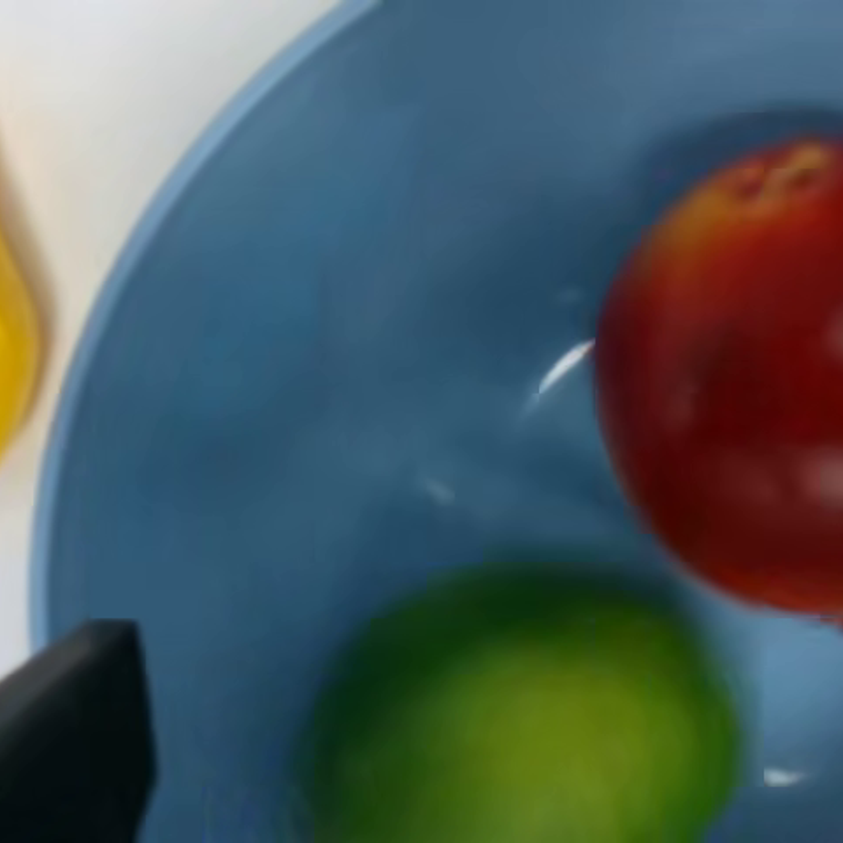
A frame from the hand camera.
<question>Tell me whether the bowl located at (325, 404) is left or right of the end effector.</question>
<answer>left</answer>
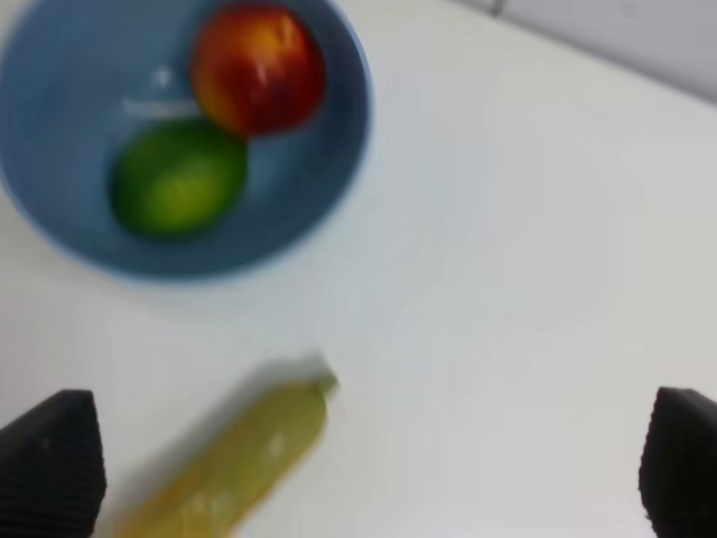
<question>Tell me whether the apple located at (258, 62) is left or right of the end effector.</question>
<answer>left</answer>
